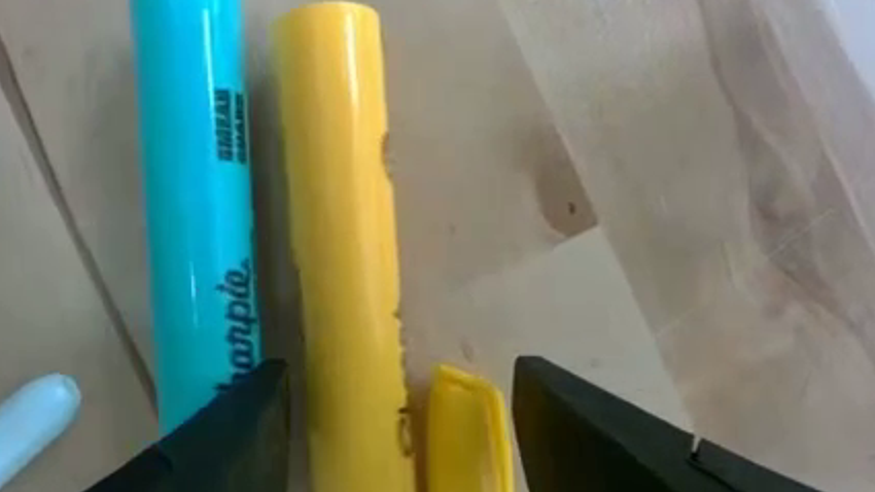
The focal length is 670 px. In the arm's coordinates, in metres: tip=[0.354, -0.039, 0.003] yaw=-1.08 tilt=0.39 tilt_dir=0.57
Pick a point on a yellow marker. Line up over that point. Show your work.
Yellow marker: pixel (326, 33)
Spot straight below the gripper: (416, 392)
Gap right in the image: about -0.015 m
Gap up in the image: about 0.057 m
Image right, in the arm's axes = (cos(yaw), sin(yaw)) = (cos(-1.08), sin(-1.08)) = (0.471, -0.882)
Image up, in the arm's axes = (-sin(yaw), cos(yaw)) = (0.882, 0.471)
Move = gap right * image right + gap up * image up = -0.015 * (0.471, -0.882) + 0.057 * (0.882, 0.471) = (0.043, 0.040) m
New position = tip + move = (0.354, -0.039) + (0.043, 0.040) = (0.397, 0.001) m
Distance to move = sqrt(0.043^2 + 0.040^2) = 0.059 m
Lined up already (within 0.02 m)? 0.059 >= 0.02, so no
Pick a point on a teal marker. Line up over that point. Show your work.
Teal marker: pixel (184, 3)
Spot straight below the gripper: (416, 392)
Gap right in the image: about -0.036 m
Gap up in the image: about 0.061 m
Image right, in the arm's axes = (cos(yaw), sin(yaw)) = (cos(-1.08), sin(-1.08)) = (0.471, -0.882)
Image up, in the arm's axes = (-sin(yaw), cos(yaw)) = (0.882, 0.471)
Move = gap right * image right + gap up * image up = -0.036 * (0.471, -0.882) + 0.061 * (0.882, 0.471) = (0.037, 0.060) m
New position = tip + move = (0.354, -0.039) + (0.037, 0.060) = (0.391, 0.021) m
Distance to move = sqrt(0.037^2 + 0.060^2) = 0.070 m
Lined up already (within 0.02 m)? 0.070 >= 0.02, so no
